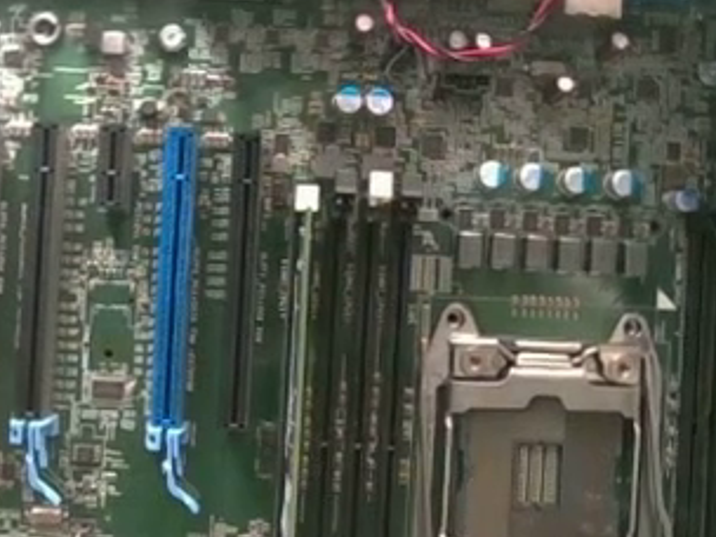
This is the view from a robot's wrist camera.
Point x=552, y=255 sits 29 cm from the camera.
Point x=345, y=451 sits 29 cm from the camera.
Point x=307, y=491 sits 29 cm from the camera.
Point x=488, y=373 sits 29 cm from the camera.
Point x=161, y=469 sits 29 cm from the camera.
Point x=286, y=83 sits 29 cm from the camera.
